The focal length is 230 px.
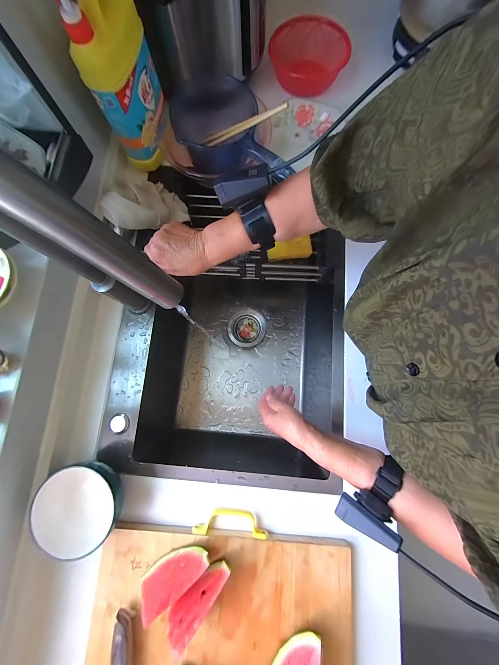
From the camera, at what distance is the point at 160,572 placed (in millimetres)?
350

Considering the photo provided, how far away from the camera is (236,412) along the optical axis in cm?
61.4

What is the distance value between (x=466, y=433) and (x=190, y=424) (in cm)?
56.3

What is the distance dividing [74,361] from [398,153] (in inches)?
21.22

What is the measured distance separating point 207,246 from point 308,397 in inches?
17.13

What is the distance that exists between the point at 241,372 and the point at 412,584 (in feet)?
3.932

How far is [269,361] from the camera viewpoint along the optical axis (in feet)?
2.103

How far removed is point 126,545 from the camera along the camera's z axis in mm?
377

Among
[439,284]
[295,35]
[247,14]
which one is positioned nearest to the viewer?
[439,284]

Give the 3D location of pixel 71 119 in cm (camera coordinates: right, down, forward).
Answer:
(-30.5, -36.6, 39.8)

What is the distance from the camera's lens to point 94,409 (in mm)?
426

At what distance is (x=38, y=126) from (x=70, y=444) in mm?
511

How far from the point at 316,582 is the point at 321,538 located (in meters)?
0.055

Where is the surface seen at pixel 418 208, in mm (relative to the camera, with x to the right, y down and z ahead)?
(153, -112, 210)

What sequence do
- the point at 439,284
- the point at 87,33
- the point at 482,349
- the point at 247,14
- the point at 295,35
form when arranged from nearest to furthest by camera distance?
the point at 482,349 → the point at 439,284 → the point at 87,33 → the point at 247,14 → the point at 295,35

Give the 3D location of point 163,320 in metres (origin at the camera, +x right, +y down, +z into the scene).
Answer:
(-0.238, -0.035, 0.646)

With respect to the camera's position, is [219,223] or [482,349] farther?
[219,223]

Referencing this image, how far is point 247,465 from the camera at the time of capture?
0.444 m

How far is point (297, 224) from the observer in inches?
12.24

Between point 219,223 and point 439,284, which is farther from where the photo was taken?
point 219,223

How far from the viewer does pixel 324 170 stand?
248 mm

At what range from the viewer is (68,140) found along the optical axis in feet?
1.154
